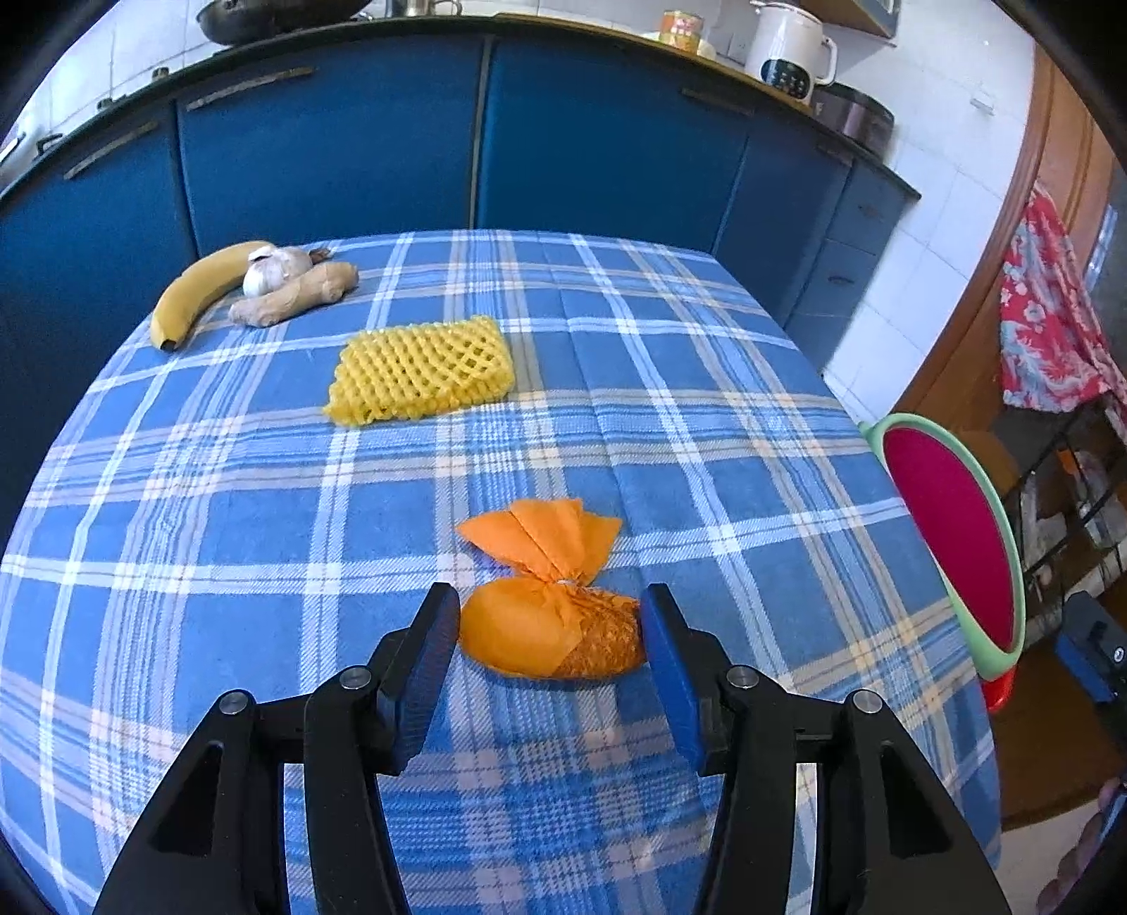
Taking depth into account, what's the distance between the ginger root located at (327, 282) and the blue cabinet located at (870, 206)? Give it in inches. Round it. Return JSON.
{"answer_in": 49}
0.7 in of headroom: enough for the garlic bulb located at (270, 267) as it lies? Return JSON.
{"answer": false}
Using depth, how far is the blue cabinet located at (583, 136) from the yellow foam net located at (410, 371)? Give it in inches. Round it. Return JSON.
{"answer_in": 20}
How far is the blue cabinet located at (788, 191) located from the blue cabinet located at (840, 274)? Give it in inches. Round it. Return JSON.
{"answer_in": 17}
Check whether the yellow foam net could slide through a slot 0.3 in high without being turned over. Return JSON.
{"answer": false}
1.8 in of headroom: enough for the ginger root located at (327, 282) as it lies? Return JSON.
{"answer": true}
